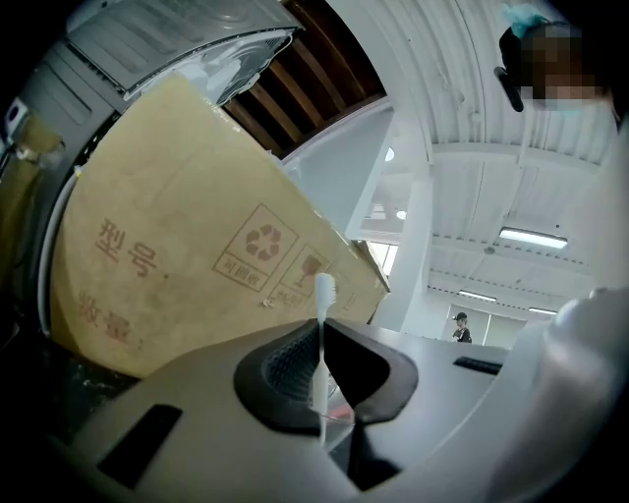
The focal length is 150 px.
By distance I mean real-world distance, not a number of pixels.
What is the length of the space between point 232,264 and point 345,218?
605mm

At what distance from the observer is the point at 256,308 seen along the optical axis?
0.14m

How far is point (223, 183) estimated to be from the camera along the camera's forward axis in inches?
3.98

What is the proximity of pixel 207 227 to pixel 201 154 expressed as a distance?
0.06m

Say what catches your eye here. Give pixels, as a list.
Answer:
- slim toothbrush [322, 340]

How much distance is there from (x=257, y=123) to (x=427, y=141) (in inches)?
69.26

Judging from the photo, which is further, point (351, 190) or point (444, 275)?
point (444, 275)

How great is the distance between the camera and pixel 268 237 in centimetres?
13.4

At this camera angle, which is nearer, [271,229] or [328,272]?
[271,229]

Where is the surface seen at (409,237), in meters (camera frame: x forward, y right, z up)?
(1.319, 0.923, 0.117)

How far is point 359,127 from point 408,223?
1082 mm

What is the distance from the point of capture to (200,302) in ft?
0.36

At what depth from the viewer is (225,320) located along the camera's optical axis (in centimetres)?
12.8

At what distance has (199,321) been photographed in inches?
4.40

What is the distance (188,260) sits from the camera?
3.86 inches

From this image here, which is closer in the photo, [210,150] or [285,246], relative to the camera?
[210,150]

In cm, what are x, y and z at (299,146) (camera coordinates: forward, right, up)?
(142.8, -17.8, 111.9)

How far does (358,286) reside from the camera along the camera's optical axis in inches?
9.85
